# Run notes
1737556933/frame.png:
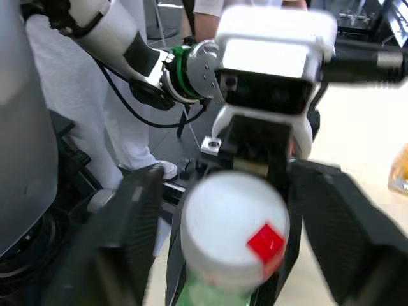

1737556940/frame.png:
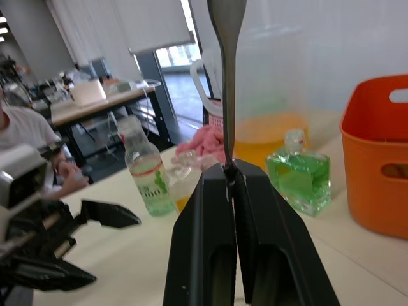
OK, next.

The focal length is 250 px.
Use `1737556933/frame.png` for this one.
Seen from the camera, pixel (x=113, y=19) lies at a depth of 27 cm.
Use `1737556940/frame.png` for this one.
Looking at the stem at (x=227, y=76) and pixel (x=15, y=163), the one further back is pixel (x=15, y=163).
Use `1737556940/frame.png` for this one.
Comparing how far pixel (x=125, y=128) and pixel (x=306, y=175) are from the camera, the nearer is pixel (x=306, y=175).
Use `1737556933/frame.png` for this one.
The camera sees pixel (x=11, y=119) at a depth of 23 cm.
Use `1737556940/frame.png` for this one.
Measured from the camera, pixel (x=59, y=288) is 20 cm away.
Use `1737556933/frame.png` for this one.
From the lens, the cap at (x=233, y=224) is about 9 cm away.
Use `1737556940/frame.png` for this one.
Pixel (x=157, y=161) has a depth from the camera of 46 cm.
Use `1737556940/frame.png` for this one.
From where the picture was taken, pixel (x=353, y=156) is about 31 cm away.
